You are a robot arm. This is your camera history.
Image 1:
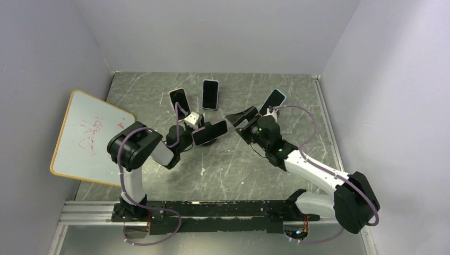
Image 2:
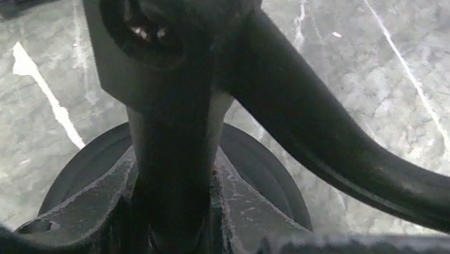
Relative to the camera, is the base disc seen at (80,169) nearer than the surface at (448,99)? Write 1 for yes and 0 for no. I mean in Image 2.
1
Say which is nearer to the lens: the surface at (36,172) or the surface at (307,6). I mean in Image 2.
The surface at (36,172)
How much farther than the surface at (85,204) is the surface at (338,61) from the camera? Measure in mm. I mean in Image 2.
156 mm
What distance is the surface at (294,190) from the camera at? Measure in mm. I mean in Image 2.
192 mm
